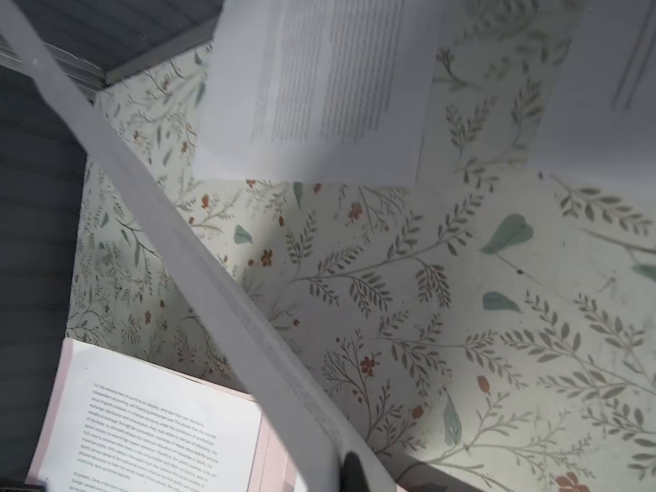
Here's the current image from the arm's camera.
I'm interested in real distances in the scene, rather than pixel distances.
the spot at pixel x=263, y=222 to the spot at pixel x=560, y=464 dist - 292mm
estimated depth of the spot at pixel x=560, y=464 - 193mm
the spot at pixel x=189, y=186–the spot at pixel x=9, y=216 distance - 415mm
real distance the spot at pixel x=632, y=54 to the spot at pixel x=83, y=3 - 626mm
